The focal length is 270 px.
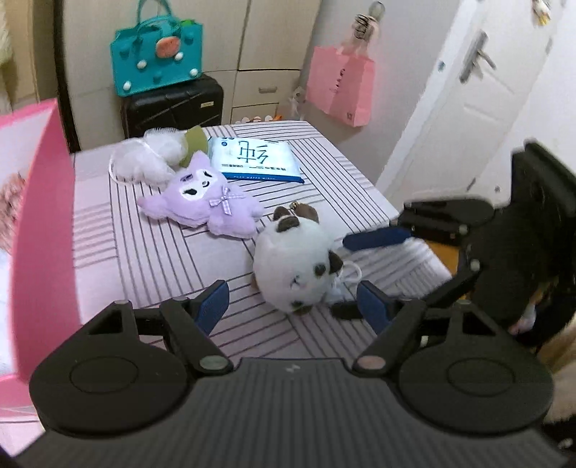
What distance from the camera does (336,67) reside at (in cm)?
91.5

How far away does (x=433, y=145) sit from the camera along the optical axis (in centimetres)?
95.6

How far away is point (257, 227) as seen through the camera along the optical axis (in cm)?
28.6

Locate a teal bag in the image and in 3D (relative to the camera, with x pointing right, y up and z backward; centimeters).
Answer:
(157, 61), at (-41.2, 49.5, -64.7)

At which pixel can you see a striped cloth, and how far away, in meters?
(144, 259), 0.227 meters

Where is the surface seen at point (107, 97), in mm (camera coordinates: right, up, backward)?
(-682, 466, -748)

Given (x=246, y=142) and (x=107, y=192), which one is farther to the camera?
(x=246, y=142)

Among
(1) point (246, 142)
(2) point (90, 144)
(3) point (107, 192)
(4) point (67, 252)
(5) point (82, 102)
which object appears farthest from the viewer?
(2) point (90, 144)

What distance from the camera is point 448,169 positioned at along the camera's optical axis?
1154mm

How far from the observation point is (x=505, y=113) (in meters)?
0.981

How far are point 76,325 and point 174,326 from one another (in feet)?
0.537

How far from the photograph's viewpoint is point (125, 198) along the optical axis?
26.7 centimetres

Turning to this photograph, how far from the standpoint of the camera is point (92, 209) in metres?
0.244

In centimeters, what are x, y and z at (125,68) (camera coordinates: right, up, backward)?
(-49.5, 45.9, -59.3)

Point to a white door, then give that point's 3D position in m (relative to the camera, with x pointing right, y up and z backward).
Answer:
[479, 108], at (0.817, 0.492, -0.875)

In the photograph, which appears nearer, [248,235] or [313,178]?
[248,235]

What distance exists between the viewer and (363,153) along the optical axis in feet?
3.345

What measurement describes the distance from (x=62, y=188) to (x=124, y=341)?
250 millimetres

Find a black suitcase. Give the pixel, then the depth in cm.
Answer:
[173,104], 74.7 cm

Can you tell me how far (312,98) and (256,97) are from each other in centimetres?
28.8

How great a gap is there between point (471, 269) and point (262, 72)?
1.205 metres
